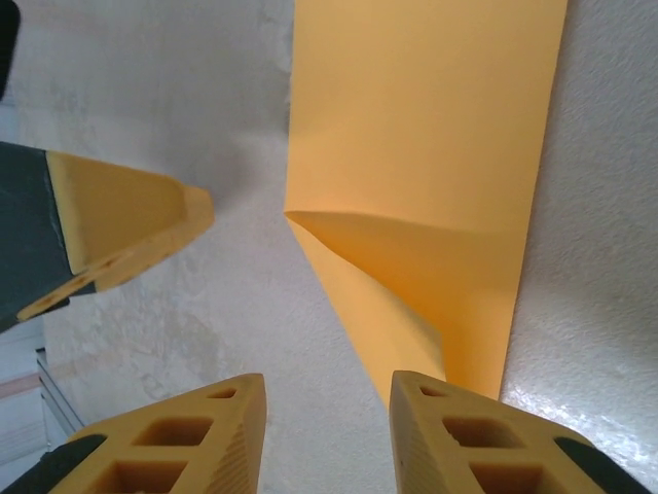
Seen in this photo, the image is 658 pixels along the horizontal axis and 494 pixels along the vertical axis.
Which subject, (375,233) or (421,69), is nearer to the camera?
(421,69)

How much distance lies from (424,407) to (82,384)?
506mm

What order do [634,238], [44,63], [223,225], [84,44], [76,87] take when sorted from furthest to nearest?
[44,63] → [76,87] → [84,44] → [223,225] → [634,238]

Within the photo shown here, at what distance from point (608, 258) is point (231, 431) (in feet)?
0.32

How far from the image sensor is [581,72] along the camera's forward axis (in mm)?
98

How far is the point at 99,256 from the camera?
0.12 metres

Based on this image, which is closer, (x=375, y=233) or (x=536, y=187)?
(x=536, y=187)

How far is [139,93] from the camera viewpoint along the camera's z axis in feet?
0.85

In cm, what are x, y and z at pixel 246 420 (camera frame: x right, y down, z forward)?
(-1.5, 3.3, 7.5)

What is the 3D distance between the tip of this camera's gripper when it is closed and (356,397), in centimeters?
7.9

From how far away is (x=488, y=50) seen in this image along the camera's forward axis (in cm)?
11.2

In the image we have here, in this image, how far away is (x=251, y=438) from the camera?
80mm

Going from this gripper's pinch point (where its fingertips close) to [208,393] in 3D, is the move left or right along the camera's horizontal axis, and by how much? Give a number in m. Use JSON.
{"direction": "left", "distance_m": 0.024}

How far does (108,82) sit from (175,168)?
0.11m

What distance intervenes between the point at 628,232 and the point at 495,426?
0.06 m

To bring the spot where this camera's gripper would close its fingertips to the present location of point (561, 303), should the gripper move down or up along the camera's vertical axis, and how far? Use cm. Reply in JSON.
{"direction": "up", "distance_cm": 1.8}

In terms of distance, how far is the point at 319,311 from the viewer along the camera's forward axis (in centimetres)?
17.4

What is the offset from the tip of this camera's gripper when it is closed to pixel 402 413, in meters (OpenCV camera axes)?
(0.015, 0.000, -0.012)

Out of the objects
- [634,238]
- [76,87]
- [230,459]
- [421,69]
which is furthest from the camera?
[76,87]

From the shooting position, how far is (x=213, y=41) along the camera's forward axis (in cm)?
19.8

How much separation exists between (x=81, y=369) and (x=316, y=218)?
16.77 inches

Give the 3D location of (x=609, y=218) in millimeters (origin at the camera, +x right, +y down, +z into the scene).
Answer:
(70, -6, 99)

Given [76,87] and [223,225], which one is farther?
[76,87]

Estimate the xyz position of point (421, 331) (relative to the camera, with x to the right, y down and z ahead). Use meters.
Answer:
(0.032, 0.030, 0.139)

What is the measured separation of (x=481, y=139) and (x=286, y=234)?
0.307 feet

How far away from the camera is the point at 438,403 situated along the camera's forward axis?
0.245 feet

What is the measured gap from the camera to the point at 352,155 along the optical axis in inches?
5.90
